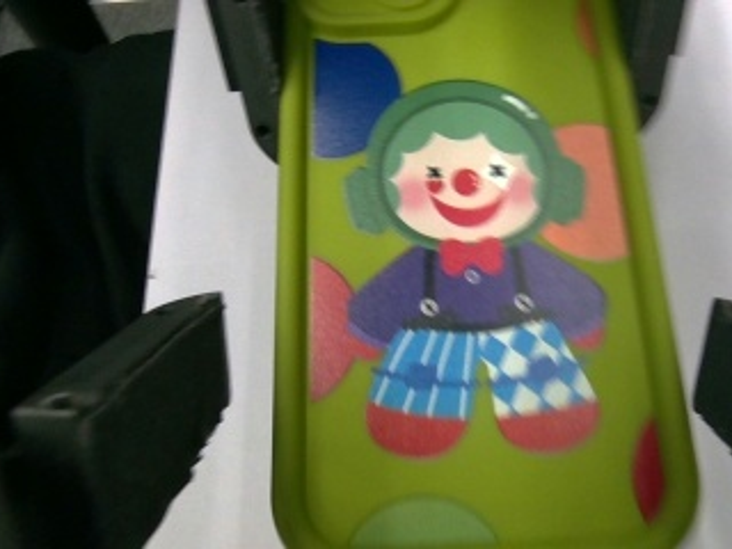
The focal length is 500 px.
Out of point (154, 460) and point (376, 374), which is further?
point (376, 374)

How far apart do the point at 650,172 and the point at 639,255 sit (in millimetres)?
116

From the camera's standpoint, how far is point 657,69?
99 mm

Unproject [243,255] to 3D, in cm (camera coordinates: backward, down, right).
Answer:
(-19.3, -0.7, -4.6)

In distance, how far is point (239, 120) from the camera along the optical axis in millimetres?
213

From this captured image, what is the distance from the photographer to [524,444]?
0.085 meters

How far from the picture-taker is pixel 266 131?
11.3 centimetres

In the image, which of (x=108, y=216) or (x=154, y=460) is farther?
(x=108, y=216)

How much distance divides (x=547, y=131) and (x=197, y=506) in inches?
6.09

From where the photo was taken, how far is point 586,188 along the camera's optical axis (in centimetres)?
9.7

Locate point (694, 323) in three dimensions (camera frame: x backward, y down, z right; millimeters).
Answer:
(-164, 17, 115)

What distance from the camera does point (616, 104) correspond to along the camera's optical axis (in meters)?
0.100

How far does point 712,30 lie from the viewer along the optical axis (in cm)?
20.2

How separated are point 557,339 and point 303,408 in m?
0.048

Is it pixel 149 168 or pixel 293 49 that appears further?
pixel 149 168

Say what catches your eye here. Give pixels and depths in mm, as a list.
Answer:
- case [476,284]: 93 mm

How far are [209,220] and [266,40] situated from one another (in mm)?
109

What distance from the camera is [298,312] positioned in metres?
0.095
